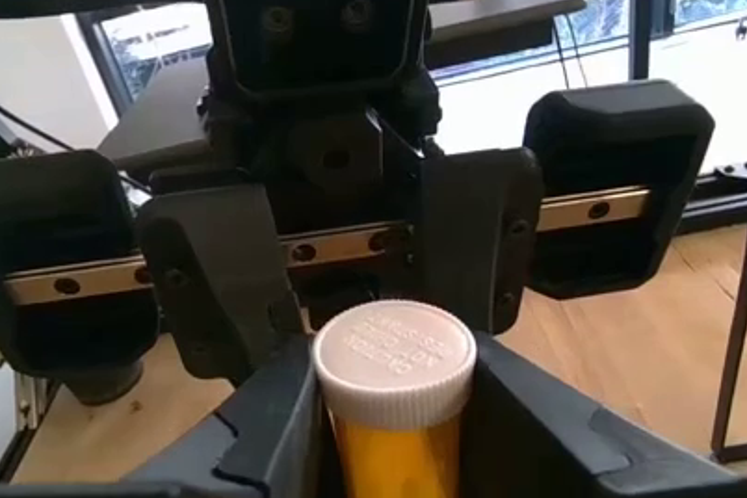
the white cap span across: 2.4 centimeters
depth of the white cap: 9.5 centimeters
